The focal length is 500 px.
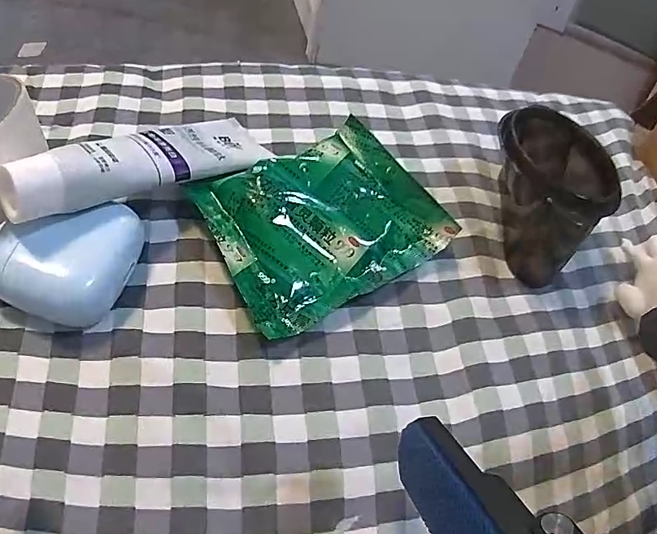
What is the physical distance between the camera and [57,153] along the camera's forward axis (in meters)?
0.136

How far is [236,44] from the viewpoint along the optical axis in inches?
48.64

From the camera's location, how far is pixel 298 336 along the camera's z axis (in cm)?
16.5

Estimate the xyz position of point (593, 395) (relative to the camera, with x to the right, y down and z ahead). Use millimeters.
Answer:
(112, 49, 180)

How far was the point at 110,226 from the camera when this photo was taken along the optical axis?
15.0 centimetres

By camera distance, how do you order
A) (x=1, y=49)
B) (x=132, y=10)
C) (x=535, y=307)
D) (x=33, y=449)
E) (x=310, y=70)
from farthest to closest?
(x=132, y=10), (x=1, y=49), (x=310, y=70), (x=535, y=307), (x=33, y=449)

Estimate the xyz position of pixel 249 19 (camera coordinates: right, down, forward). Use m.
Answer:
(-0.197, -0.732, 1.341)

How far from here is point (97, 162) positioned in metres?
0.144

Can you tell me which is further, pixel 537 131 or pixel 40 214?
pixel 537 131

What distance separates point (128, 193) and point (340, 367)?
3.58 inches

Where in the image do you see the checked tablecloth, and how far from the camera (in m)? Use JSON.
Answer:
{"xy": [180, 453], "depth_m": 0.131}

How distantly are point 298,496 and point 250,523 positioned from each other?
1.6 centimetres

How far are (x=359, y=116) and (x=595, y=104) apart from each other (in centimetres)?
18.0

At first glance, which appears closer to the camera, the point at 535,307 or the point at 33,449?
the point at 33,449

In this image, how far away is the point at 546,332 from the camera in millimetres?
191

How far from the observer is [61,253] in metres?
0.138

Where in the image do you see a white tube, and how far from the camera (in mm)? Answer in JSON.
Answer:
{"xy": [123, 164], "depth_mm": 151}

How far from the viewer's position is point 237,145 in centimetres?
20.4

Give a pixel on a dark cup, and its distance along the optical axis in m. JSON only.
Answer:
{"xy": [554, 201], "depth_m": 0.177}

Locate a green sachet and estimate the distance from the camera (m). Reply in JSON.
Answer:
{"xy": [318, 225], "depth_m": 0.179}

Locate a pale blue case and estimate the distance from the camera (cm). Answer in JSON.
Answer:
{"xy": [66, 266], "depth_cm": 13.7}

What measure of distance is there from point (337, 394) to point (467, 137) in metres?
0.158
